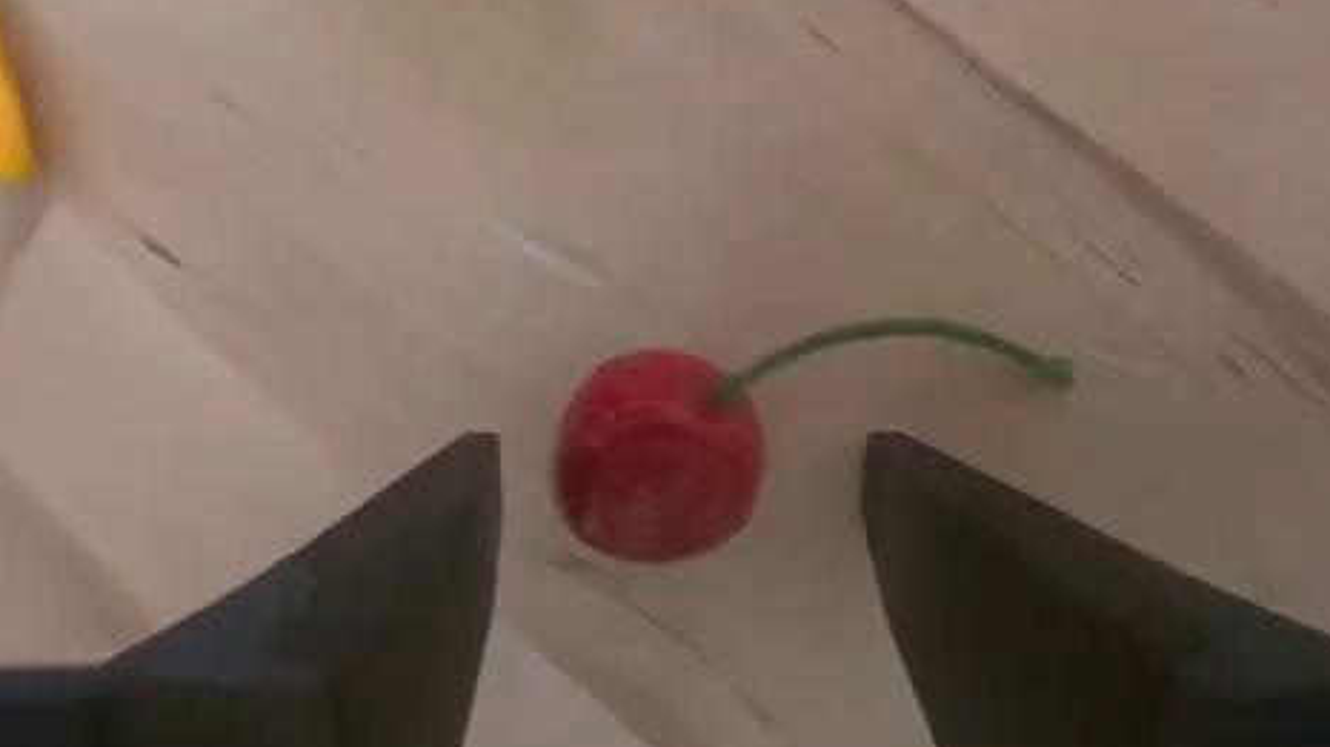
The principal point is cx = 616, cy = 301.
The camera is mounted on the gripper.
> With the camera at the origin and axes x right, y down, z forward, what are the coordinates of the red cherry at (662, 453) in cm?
[0.6, 1.6, 10.2]
